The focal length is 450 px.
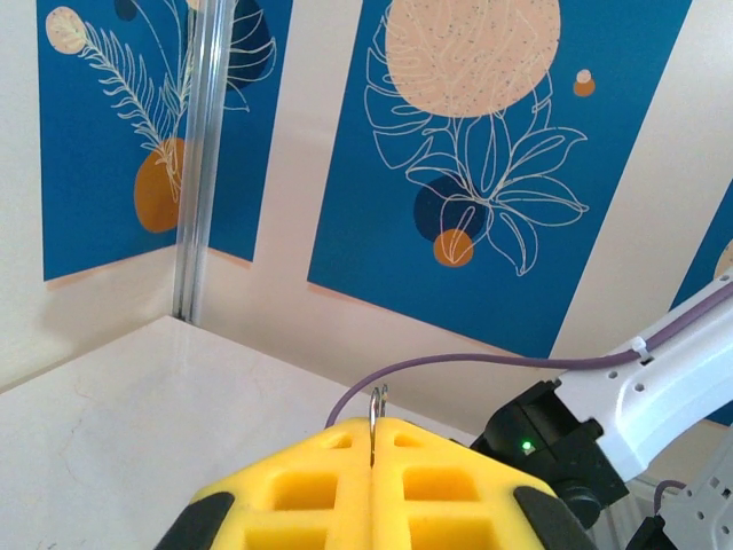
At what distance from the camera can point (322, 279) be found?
0.787 m

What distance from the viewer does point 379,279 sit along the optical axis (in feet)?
2.472

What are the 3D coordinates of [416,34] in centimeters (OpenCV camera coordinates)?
(7.1, -34.4, 64.4)

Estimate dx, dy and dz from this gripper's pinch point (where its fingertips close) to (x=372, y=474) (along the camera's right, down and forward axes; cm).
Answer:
(-0.1, -0.4, -2.5)

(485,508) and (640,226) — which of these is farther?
(640,226)

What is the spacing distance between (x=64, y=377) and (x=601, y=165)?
792mm

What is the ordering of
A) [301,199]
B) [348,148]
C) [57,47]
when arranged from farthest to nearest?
[301,199], [348,148], [57,47]

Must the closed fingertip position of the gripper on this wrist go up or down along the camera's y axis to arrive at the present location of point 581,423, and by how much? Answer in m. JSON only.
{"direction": "down", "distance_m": 0.059}

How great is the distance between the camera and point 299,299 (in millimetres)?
812

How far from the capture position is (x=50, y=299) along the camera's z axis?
1.990ft

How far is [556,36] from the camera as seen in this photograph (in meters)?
0.591

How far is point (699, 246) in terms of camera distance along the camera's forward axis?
60.0 cm

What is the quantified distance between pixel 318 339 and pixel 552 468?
579 millimetres

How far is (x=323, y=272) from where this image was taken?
2.569 ft

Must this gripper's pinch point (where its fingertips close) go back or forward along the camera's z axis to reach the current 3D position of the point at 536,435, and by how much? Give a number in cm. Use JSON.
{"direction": "forward", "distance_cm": 19.7}

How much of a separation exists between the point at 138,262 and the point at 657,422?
0.738 metres

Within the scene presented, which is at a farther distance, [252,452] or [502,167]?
[502,167]

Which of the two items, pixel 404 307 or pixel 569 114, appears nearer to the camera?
pixel 569 114

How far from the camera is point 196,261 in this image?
0.845 metres

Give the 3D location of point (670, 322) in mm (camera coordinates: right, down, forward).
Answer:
(200, 32, 294)

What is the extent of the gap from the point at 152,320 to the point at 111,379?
20.7 cm

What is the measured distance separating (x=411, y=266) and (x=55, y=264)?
1.666ft

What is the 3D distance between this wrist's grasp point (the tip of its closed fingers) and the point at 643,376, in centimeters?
25.3

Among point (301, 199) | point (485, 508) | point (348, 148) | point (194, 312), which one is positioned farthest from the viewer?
point (194, 312)

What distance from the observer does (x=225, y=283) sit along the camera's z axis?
2.805 feet

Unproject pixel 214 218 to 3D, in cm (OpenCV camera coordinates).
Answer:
(-28.0, -10.3, 82.6)

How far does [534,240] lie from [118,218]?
623 millimetres
